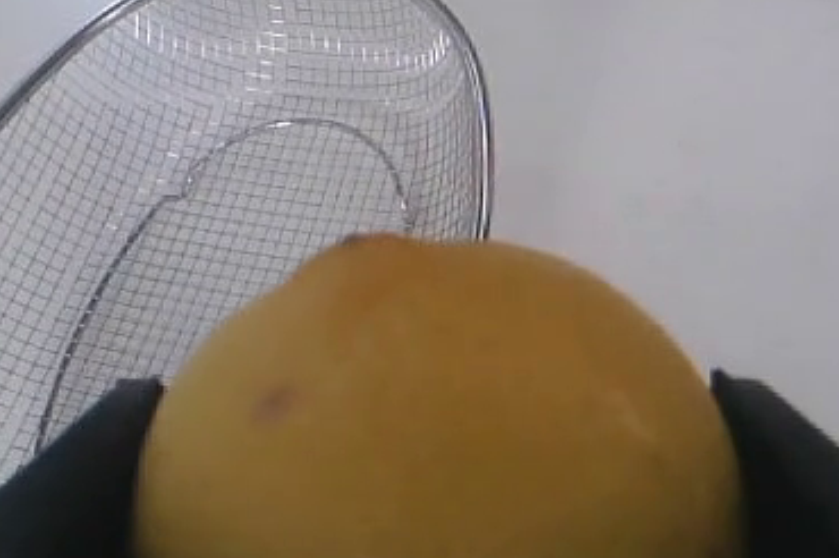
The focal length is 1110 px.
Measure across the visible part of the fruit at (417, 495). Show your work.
True size: about 5.1 cm
Edge pixels: (139, 495), (738, 495)
Size in pixels = 738 - 139 = 599 px
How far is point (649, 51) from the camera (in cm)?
48.3
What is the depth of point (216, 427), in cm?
9.2
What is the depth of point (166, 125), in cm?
47.6
